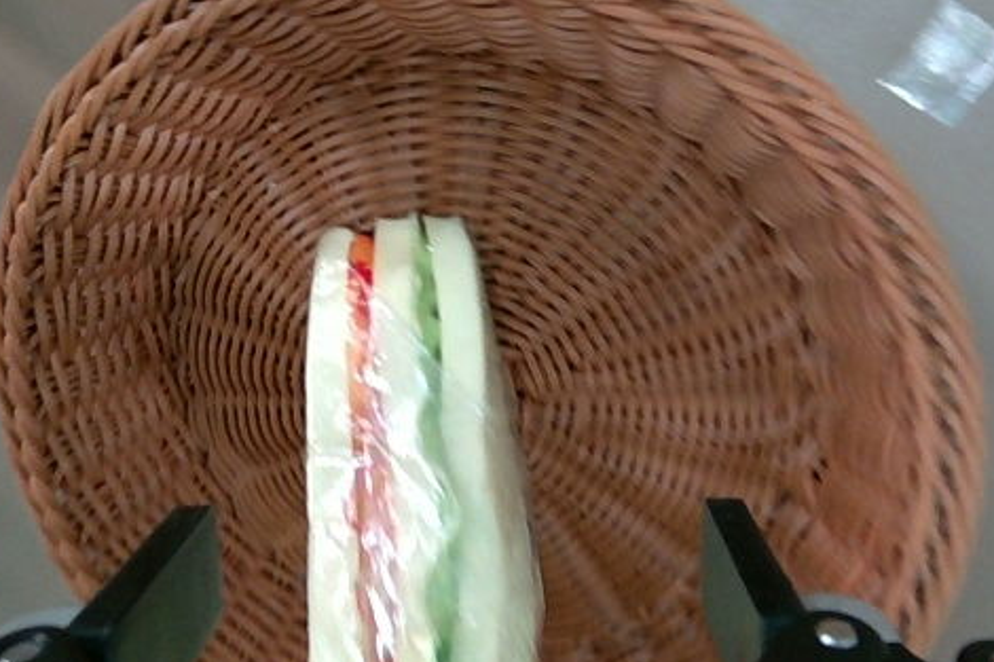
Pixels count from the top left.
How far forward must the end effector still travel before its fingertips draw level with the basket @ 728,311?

8.7 centimeters.

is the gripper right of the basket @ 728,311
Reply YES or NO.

NO.

